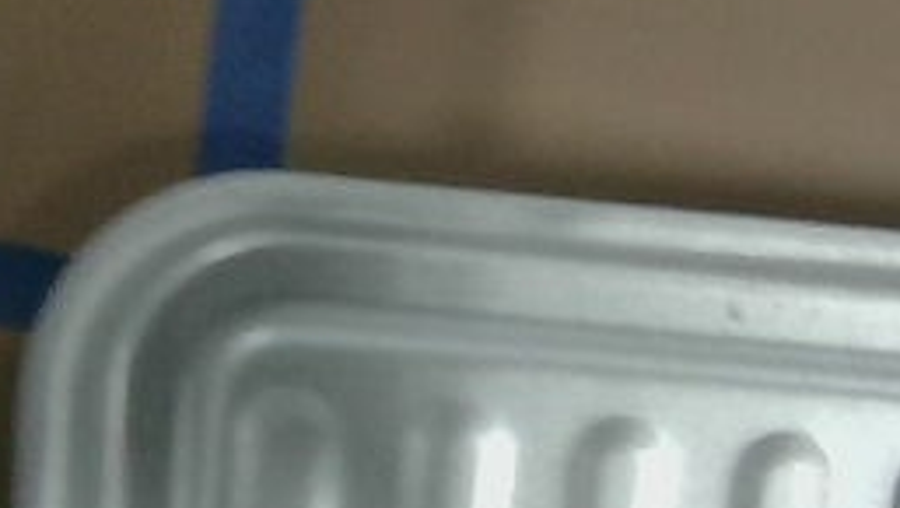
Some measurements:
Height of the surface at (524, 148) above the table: 0 cm
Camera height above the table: 21 cm
